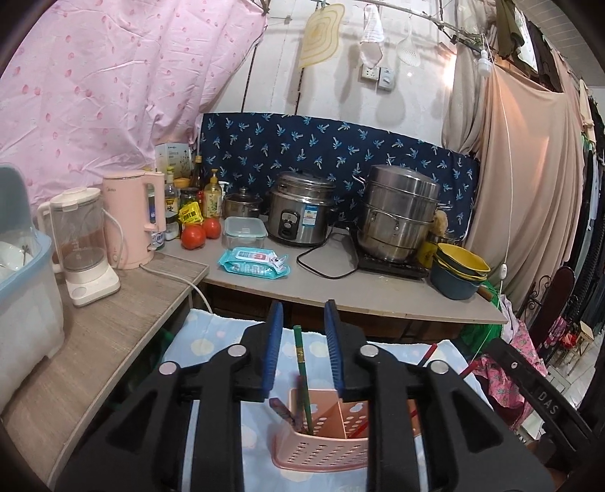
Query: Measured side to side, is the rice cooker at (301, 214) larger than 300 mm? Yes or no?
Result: No
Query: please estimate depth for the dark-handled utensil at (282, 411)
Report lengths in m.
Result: The depth is 0.134 m.
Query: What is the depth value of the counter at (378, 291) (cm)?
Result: It's about 68.7 cm away.
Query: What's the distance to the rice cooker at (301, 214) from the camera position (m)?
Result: Depth: 0.827 m.
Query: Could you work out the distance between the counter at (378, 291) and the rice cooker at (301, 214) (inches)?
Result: Close to 14.9 in.
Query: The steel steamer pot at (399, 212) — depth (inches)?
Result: It's roughly 28.4 in from the lens.
